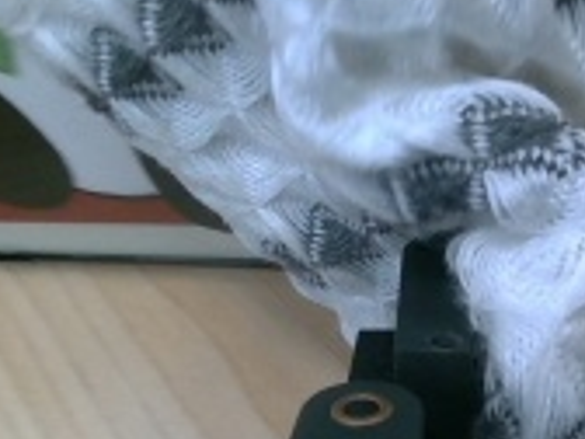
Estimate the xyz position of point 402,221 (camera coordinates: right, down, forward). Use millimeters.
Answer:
(13, 0, 88)

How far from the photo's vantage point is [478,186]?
0.080 metres

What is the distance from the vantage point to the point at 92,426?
17.4cm

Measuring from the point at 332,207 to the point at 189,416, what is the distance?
86 mm

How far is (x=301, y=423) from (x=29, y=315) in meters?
0.138

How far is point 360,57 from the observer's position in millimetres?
80

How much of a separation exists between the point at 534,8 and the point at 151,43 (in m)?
0.043

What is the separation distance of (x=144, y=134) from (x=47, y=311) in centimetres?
10.6

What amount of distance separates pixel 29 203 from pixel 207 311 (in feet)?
0.144

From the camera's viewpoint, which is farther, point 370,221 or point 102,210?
point 102,210

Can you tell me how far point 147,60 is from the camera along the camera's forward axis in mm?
93

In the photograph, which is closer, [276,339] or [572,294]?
[572,294]

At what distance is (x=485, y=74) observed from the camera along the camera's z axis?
79 millimetres

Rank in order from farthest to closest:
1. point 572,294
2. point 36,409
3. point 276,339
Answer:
point 36,409 → point 276,339 → point 572,294

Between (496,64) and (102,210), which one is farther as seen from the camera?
(102,210)

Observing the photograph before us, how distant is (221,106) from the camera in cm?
9.4

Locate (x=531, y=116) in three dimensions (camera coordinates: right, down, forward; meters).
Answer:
(0.025, -0.011, 0.077)

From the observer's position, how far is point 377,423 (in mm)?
69

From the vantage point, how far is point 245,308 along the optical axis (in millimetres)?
168

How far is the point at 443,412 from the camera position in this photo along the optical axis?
0.249ft

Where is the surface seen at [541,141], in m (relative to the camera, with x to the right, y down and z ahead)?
(0.026, -0.008, 0.077)

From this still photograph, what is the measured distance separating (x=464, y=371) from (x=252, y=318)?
95 millimetres

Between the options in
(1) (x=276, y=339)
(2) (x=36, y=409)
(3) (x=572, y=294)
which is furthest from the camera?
(2) (x=36, y=409)
